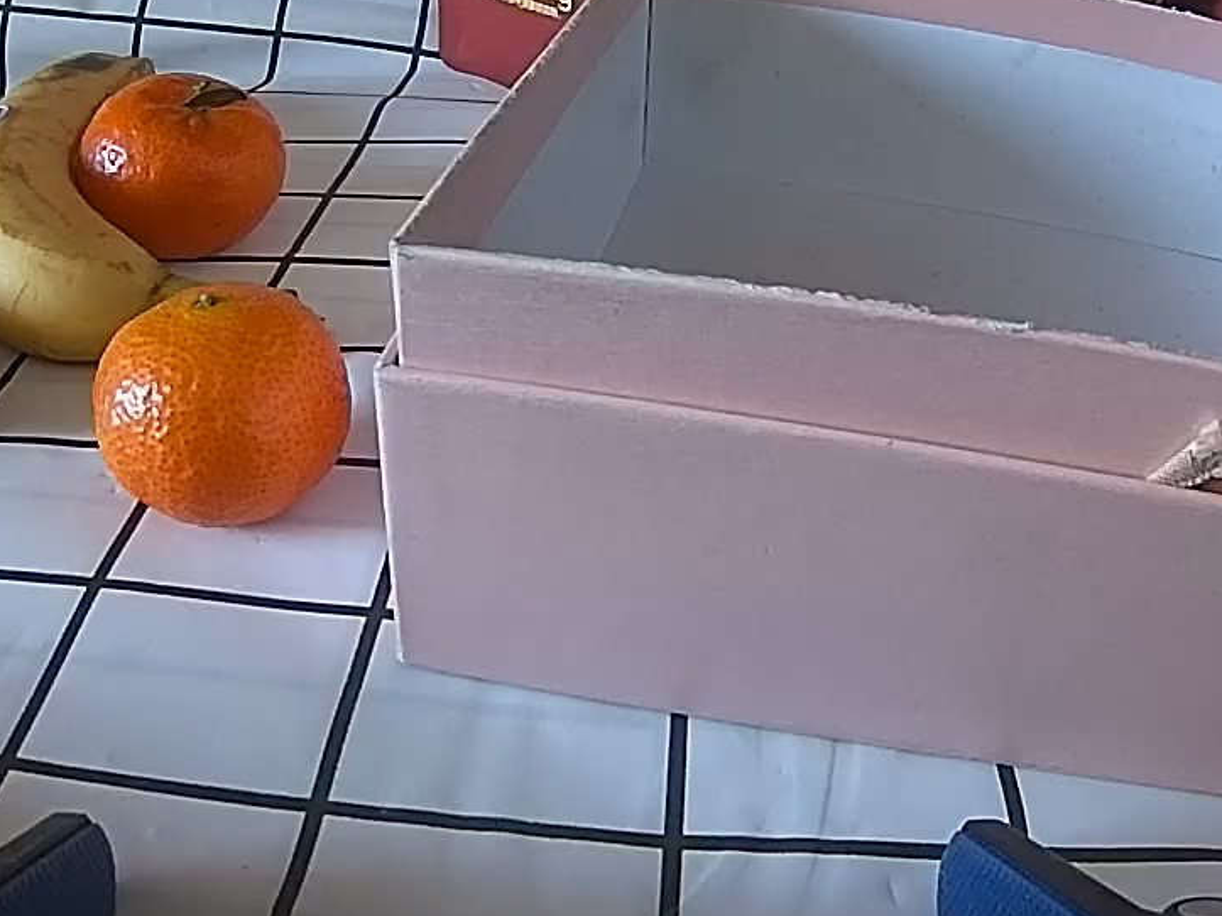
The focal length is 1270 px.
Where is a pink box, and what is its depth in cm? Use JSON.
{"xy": [1016, 578], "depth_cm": 15.1}
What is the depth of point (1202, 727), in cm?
15.6
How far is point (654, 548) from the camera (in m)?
0.163
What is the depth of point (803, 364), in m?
0.143
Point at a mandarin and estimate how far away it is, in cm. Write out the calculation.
Position in the image: (222, 404)
Edge pixels: (220, 284), (220, 526)
Size in pixels = 526 - 284 = 242 px
Real size ≈ 3.9 cm
Depth = focal length * real size / size in pixels = 1270 * 3.9 / 242 = 20.5 cm
